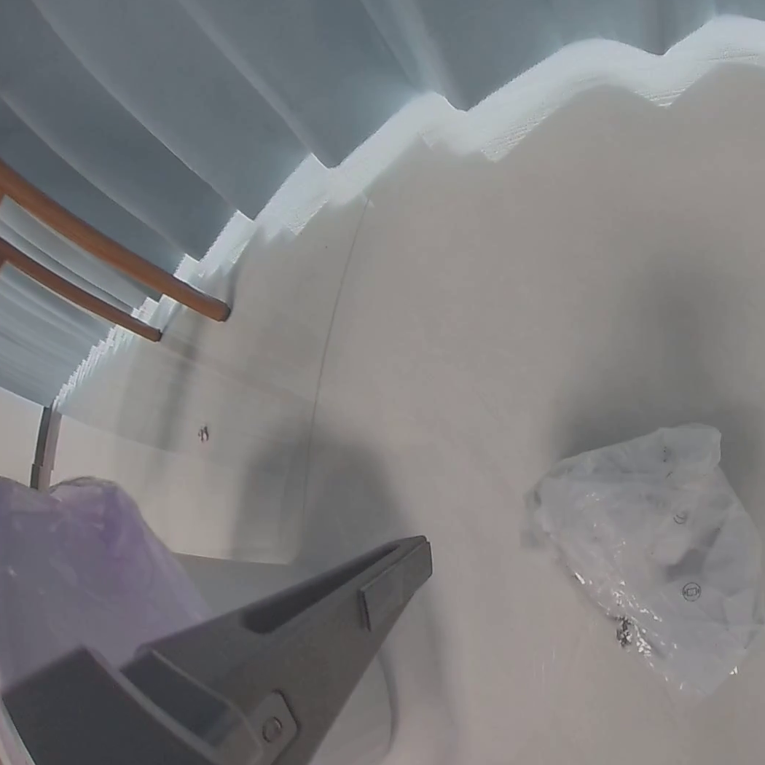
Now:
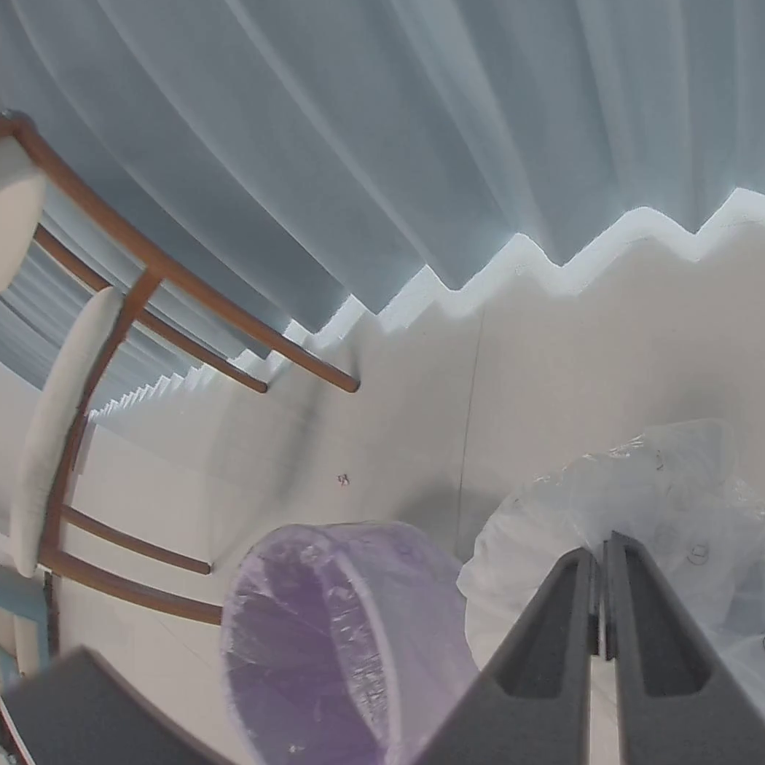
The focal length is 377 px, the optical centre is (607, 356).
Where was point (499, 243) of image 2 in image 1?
[395, 104]
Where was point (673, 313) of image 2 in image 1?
[629, 159]
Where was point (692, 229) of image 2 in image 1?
[656, 51]
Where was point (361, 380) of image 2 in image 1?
[233, 306]
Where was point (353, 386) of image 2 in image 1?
[225, 314]
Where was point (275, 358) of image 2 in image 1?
[166, 301]
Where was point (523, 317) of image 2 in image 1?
[417, 191]
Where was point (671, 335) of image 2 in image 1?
[625, 186]
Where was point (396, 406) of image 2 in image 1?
[260, 331]
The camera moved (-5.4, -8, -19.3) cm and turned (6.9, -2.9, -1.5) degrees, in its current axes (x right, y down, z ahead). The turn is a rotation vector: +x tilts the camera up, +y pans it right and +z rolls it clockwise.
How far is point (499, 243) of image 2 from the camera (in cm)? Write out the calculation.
Match in image 1: (395, 104)
Lens distortion: too large to triangulate
Estimated depth ≈ 63.3 cm
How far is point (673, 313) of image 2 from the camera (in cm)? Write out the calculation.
Match in image 1: (629, 159)
Lens distortion: too large to triangulate
Estimated depth ≈ 54.0 cm
